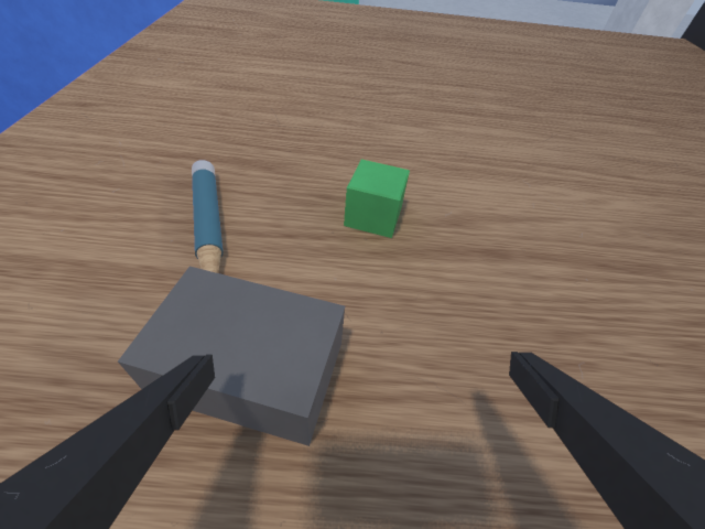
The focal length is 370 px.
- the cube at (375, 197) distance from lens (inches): 8.8
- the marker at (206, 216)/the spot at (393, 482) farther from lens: marker at (206, 216)
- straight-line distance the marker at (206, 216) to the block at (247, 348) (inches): 4.3
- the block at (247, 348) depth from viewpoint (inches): 5.8
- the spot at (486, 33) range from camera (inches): 22.1
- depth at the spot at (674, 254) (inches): 10.1
